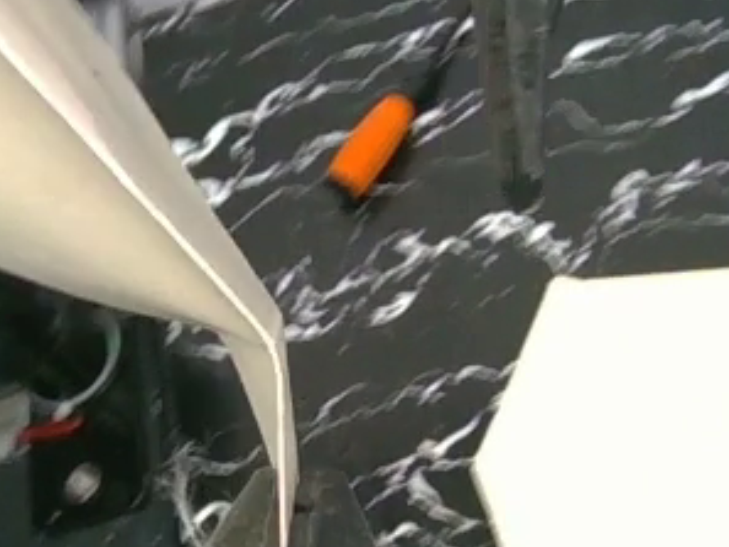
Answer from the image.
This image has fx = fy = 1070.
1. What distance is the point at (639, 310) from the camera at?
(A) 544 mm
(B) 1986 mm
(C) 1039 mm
A
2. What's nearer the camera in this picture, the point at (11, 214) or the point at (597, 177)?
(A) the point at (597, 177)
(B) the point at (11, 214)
B
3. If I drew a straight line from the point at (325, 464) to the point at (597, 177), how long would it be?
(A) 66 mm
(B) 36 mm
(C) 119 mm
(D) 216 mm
D
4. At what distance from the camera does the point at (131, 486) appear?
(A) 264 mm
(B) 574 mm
B
